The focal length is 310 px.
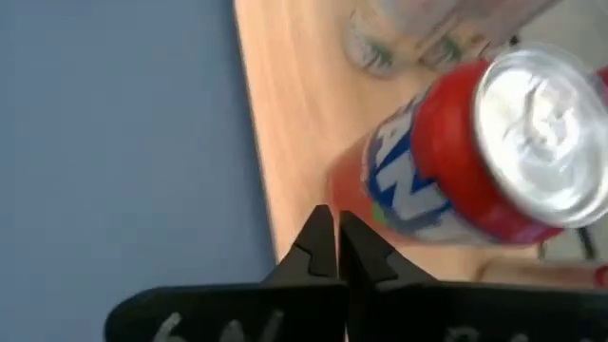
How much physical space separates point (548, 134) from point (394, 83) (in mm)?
149

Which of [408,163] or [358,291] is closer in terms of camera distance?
[358,291]

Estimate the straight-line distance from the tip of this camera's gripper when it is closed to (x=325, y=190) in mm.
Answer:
90

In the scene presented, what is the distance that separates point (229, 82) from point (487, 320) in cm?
24.0

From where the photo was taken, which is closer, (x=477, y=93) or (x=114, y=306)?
(x=477, y=93)

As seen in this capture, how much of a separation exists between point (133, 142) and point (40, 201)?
65 millimetres

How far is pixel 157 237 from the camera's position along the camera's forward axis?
206 millimetres

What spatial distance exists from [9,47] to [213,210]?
0.174m

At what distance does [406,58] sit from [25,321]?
0.279m

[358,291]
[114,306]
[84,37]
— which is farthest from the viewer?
[84,37]

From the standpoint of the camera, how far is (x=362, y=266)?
7.1 cm

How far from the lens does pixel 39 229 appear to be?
189mm

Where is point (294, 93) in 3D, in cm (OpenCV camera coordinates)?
(-0.9, -5.3, 20.8)

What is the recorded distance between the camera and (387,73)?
21.5 centimetres

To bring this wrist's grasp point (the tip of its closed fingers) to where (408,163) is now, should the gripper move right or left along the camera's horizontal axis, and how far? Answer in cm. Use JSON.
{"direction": "right", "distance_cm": 2.5}

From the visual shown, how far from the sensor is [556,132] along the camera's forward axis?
93 millimetres

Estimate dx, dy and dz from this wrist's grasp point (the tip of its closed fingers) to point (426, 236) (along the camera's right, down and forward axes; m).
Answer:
(0.034, 0.005, 0.007)

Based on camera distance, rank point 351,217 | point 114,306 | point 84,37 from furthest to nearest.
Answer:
point 84,37, point 114,306, point 351,217

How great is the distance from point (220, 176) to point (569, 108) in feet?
0.649

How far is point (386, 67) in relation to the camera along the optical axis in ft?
0.684

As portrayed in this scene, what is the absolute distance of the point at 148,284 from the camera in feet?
0.654

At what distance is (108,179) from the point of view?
8.10 inches

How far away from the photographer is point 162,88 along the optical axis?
228 mm

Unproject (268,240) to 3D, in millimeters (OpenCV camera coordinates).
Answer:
(-29, 50, 226)

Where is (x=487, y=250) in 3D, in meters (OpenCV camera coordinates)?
(0.133, 0.057, 0.225)

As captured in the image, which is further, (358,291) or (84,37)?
(84,37)

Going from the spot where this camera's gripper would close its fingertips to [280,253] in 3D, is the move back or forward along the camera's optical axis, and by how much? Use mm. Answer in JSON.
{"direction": "forward", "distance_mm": 75}
